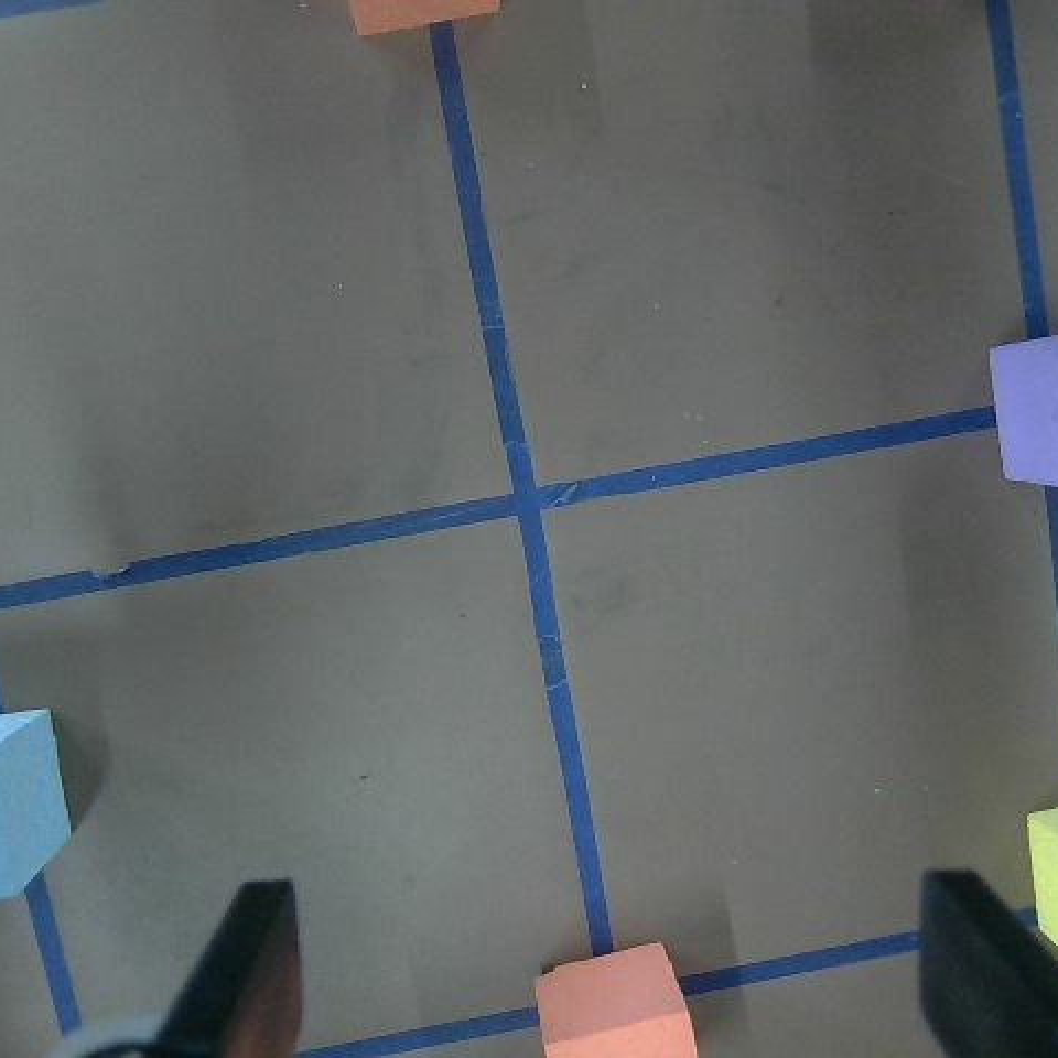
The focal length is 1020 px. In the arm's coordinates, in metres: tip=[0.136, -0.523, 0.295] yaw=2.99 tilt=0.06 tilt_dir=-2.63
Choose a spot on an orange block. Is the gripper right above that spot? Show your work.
Orange block: pixel (613, 1003)
Going straight down, the gripper lands at: (526, 622)
Gap right in the image ≈ 0.032 m
Gap up in the image ≈ -0.159 m
Image right, in the arm's axes = (cos(yaw), sin(yaw)) = (cos(2.99), sin(2.99)) = (-0.989, 0.151)
Image up, in the arm's axes = (-sin(yaw), cos(yaw)) = (-0.151, -0.989)
Move = gap right × image right + gap up × image up = 0.032 × (-0.989, 0.151) + (-0.159) × (-0.151, -0.989) = (-0.008, 0.162) m
Goal = tip + move = (0.136, -0.523) + (-0.008, 0.162) = (0.128, -0.361) m
Length of the move = √((-0.008)² + 0.162²) = 0.162 m
Lined up (within 0.02 m)? 0.162 ≥ 0.02, so no
